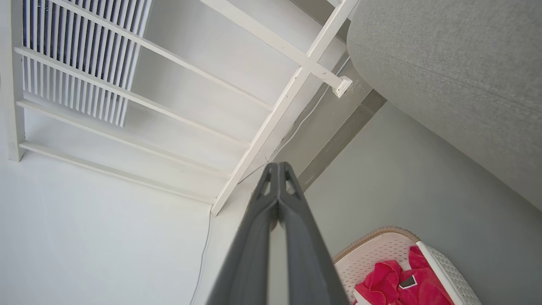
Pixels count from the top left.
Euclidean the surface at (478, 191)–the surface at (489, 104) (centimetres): 33.4
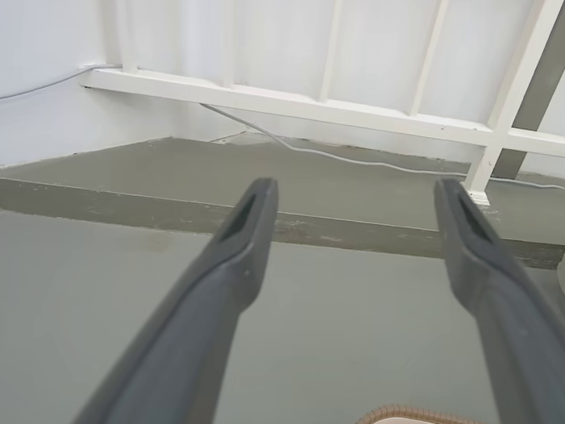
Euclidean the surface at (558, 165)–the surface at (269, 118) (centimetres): 83.3
